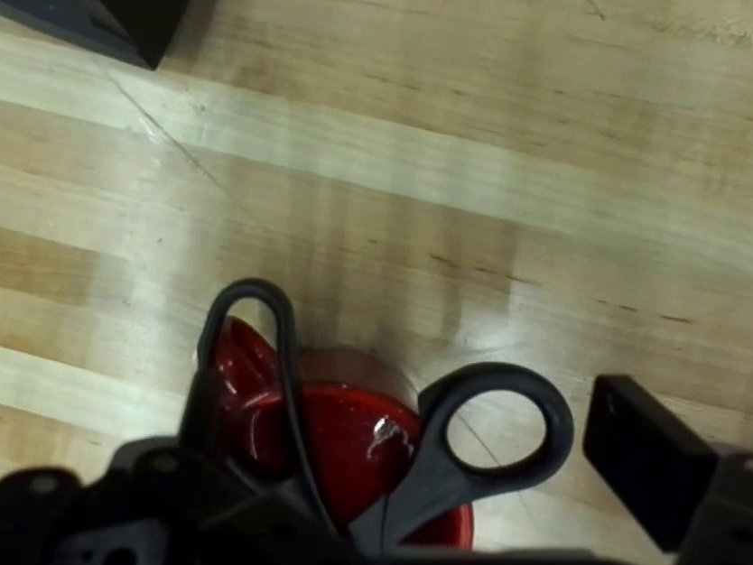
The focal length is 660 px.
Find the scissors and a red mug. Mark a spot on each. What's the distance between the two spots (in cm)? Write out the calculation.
Scissors: at (446, 484), depth ≈ 18.7 cm
Red mug: at (362, 425), depth ≈ 19.6 cm
Offset across the image ≈ 2.7 cm
Depth offset = 19.6 - 18.7 = 0.9 cm
Straight-line distance = √(offset across the image² + depth offset²) = √(2.7² + 0.9²) = 2.8 cm
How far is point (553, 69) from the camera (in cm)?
24.9
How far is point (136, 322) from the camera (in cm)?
28.5
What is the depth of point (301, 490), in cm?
19.3
